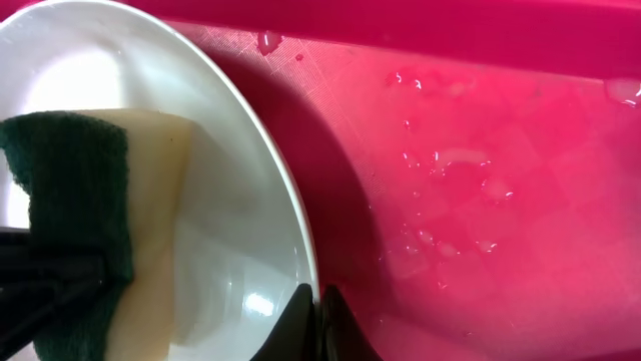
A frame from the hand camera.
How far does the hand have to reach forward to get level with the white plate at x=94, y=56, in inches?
2.1
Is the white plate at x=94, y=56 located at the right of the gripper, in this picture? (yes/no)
No.
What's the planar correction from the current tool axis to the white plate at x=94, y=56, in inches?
left: 3.3; up: 2.5
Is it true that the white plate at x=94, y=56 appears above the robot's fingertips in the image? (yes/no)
Yes.
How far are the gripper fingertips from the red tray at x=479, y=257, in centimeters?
4.7
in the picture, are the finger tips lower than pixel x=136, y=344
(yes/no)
No.
